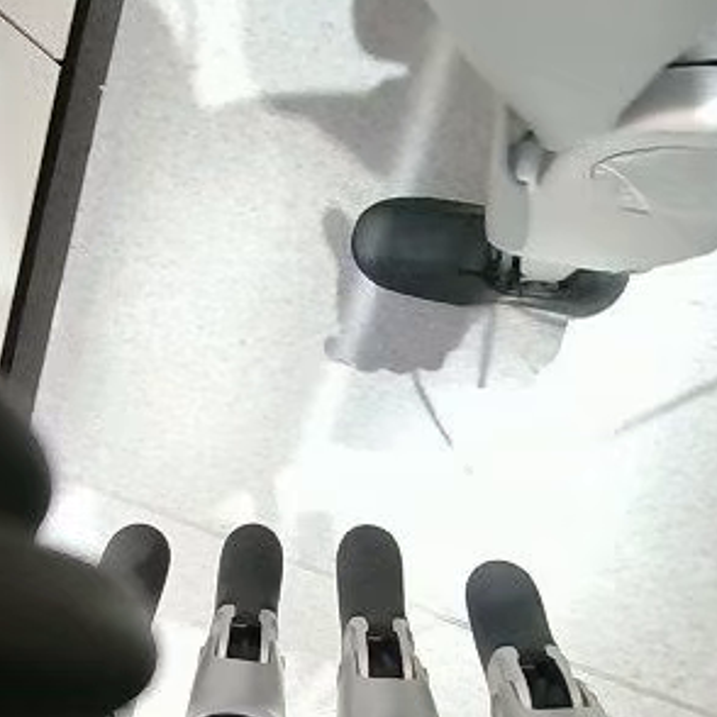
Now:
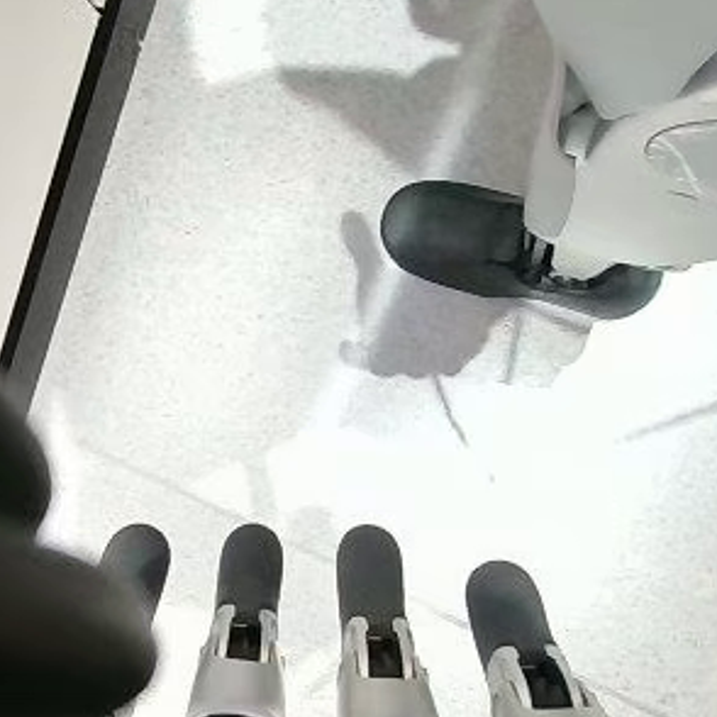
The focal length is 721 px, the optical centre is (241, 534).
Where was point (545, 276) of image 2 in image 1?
[515, 282]
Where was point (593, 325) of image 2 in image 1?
[567, 323]
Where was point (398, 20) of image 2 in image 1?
[350, 44]
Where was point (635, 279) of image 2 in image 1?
[602, 278]
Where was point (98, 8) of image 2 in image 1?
[58, 60]
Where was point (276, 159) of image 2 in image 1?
[244, 189]
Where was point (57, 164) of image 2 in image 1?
[32, 211]
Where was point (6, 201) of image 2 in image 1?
out of view
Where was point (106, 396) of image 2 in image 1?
[97, 432]
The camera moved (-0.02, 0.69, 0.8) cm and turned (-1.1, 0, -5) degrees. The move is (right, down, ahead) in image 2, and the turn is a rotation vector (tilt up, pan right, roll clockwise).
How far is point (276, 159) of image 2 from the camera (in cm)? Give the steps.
In image 1: (244, 189)
Lens distortion: small
Without the rotation = (244, 189) rotated by (1.1, 0, 5) degrees = (275, 173)
Disparity in y = 173 − 159 = 14 px
Pixels from centre = 173 − 534 = -361 px
Depth = (focal length × move down − pixels from centre × move ahead) / disparity = (721 × 0.69 − (-361) × 0.8) / 14 = (497.49 − (-288.8)) / 14 = 786.29 / 14 = 56.2 cm
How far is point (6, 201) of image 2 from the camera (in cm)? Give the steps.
In image 1: out of view, so can't triangulate
Estimated depth ≈ 46.1 cm
